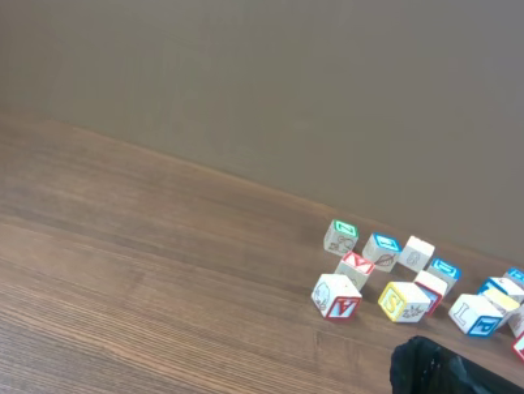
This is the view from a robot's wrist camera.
Query: If this image were projected onto a see-through screen, is the red-lettered block seen at column 356, row 266 on the left or right for viewers on the projector's side?
Result: right
Query: Which half of the photo should I crop off to keep the red-lettered block seen at column 356, row 266, right or left?
Result: left
